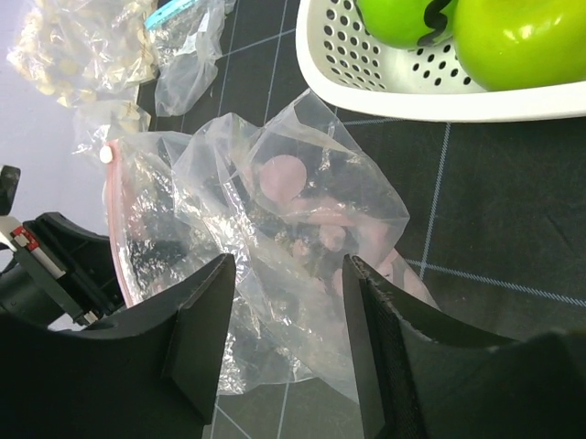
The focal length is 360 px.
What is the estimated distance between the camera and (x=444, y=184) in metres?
0.249

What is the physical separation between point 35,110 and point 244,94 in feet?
1.520

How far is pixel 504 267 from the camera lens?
21.6cm

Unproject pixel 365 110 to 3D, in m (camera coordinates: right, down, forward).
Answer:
(0.039, -0.060, 0.198)

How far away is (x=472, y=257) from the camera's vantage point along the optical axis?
23.0 cm

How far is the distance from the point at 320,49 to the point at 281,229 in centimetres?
13.8

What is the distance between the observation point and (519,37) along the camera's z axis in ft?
0.518

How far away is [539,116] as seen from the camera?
138mm

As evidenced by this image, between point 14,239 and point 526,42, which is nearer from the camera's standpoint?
point 526,42

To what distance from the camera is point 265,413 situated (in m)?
0.353

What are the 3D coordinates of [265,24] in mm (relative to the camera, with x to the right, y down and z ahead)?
(-34, -231, 421)

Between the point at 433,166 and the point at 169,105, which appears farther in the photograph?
the point at 169,105

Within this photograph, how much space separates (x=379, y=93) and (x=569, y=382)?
0.180 metres

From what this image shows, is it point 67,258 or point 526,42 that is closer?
point 526,42

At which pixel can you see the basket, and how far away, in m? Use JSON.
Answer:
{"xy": [429, 101], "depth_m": 0.170}

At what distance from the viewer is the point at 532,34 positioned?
0.155 m

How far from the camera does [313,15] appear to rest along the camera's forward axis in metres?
0.242

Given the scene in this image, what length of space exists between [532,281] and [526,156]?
0.074 m
